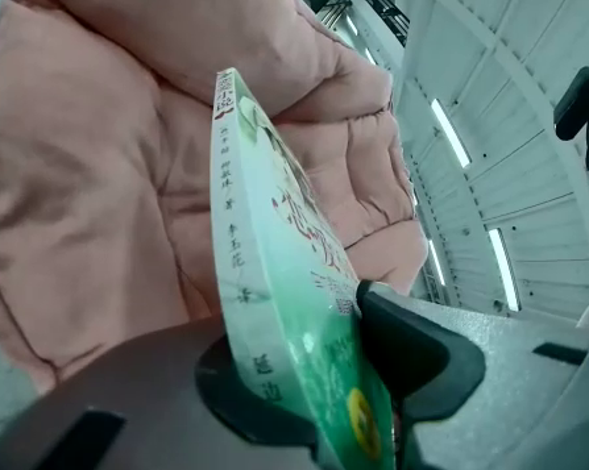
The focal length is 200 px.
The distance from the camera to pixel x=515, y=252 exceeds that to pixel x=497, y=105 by 506 mm.
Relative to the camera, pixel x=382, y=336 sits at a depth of 82 mm.
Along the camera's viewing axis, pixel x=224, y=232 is 67 mm out.
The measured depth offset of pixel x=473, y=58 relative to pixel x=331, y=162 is 831 mm.
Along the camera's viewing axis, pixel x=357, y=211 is 522 mm out.
